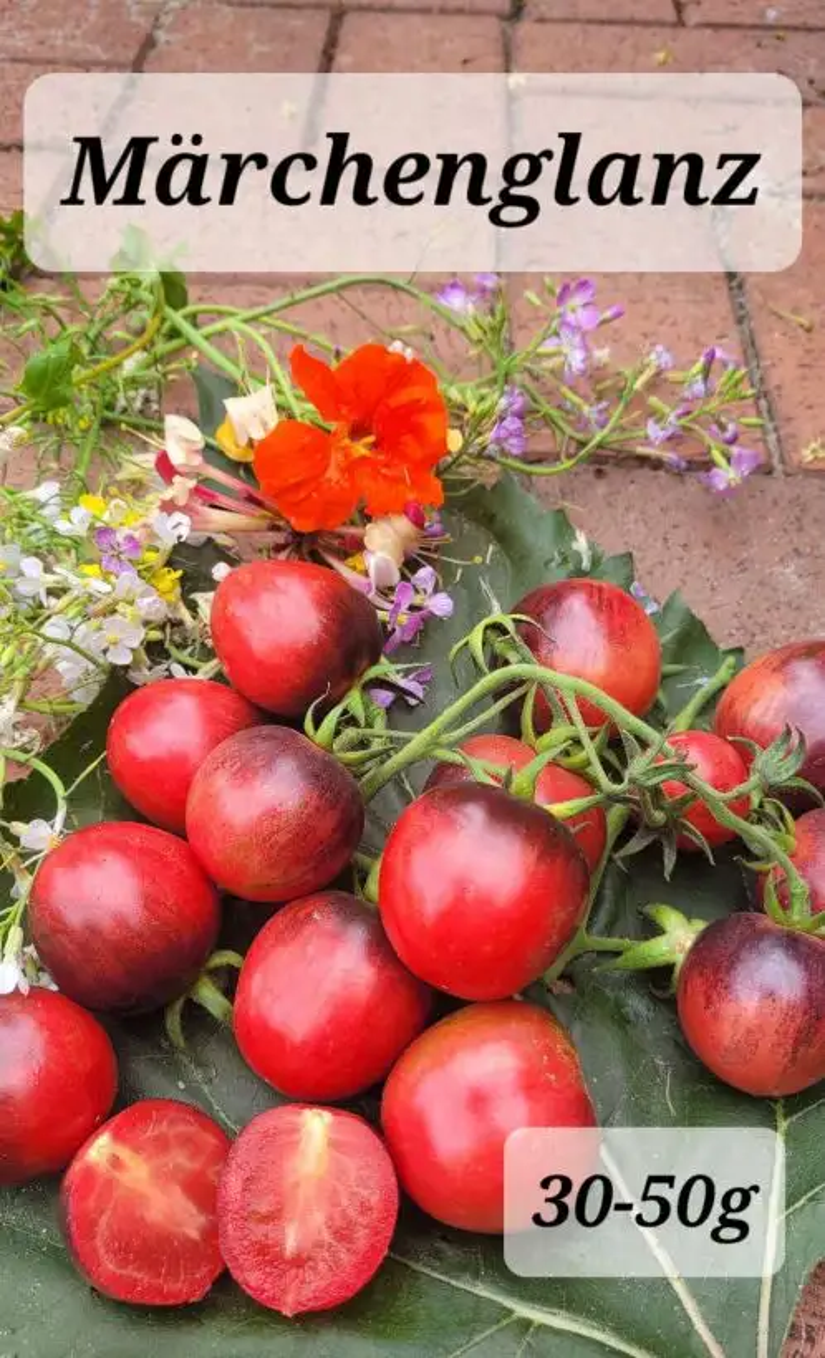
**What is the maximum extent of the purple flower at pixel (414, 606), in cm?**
Around 2.1 centimeters long.

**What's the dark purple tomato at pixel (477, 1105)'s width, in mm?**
Approximately 43 millimeters.

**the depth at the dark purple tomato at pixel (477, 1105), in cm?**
Estimated at 38.9 centimeters.

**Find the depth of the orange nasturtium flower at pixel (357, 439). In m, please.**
Roughly 0.474 meters.

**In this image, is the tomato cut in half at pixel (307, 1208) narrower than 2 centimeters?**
no

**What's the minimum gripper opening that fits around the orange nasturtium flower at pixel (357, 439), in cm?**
Maybe 4.5 centimeters.

